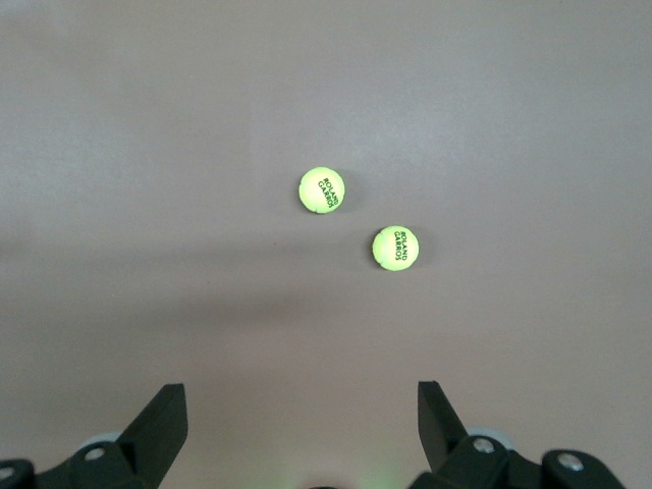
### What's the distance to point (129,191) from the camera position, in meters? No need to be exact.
0.64 m.

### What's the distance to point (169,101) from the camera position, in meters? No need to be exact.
0.61 m.

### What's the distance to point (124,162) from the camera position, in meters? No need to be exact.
0.63 m.

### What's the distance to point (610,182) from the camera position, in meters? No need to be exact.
0.62 m.

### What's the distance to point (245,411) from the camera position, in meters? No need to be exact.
0.70 m.

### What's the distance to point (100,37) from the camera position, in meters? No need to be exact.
0.60 m.

